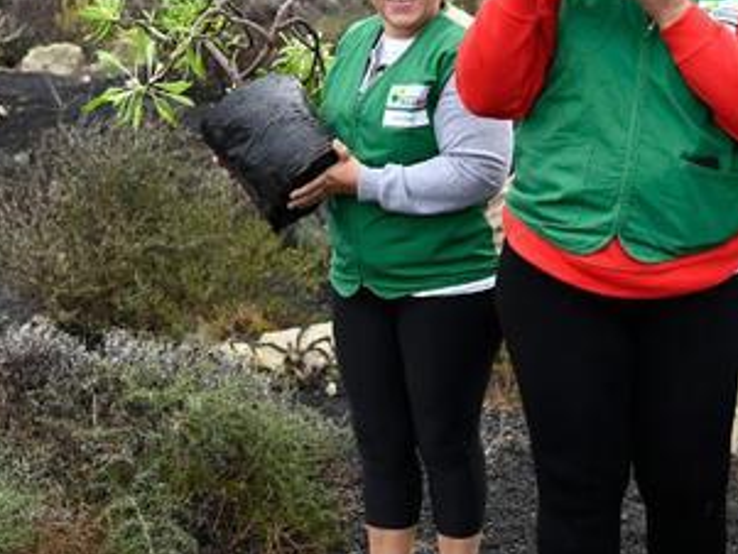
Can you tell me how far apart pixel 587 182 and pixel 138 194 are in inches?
153

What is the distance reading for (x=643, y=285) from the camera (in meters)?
2.85

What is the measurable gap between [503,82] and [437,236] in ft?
2.11

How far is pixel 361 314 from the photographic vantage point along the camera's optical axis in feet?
11.8

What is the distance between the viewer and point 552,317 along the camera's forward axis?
2929mm

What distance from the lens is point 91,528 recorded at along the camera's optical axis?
428cm

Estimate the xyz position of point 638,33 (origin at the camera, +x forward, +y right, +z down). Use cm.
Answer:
(284, 46, -42)

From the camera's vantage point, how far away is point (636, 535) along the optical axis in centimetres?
459

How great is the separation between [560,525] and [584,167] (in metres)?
0.70

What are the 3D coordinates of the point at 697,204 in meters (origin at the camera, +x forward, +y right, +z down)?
(2.84, 0.57, -0.13)

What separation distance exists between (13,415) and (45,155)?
365 cm

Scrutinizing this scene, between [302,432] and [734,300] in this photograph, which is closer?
[734,300]

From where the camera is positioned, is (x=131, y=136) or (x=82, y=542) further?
(x=131, y=136)

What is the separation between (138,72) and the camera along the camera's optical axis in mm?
3956

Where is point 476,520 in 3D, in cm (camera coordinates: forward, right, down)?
(369, 24, 54)

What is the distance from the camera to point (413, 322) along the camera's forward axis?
3512 millimetres

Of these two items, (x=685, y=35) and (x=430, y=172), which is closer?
(x=685, y=35)

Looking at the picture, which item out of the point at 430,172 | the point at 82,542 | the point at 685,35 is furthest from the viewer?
the point at 82,542

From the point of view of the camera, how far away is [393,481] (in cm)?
371

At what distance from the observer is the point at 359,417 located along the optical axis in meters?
3.71

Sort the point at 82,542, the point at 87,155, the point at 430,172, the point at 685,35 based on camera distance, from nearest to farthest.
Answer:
the point at 685,35 → the point at 430,172 → the point at 82,542 → the point at 87,155

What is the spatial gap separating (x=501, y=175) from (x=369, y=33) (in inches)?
19.3

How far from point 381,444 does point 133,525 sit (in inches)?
34.2
